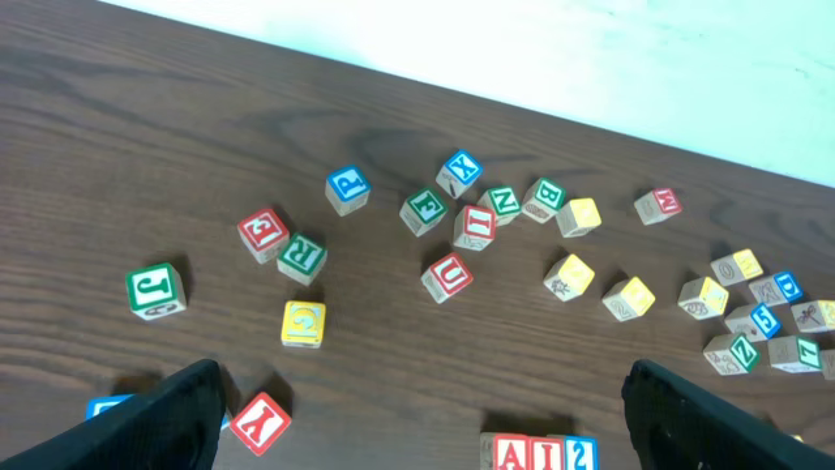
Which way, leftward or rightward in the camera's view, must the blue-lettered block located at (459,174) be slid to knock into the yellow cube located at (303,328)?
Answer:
leftward
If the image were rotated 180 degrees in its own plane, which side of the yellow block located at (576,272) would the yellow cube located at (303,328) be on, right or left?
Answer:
right
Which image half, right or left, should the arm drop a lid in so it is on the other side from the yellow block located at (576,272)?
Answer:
left
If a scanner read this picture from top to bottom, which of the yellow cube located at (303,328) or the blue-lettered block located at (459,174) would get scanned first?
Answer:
the blue-lettered block
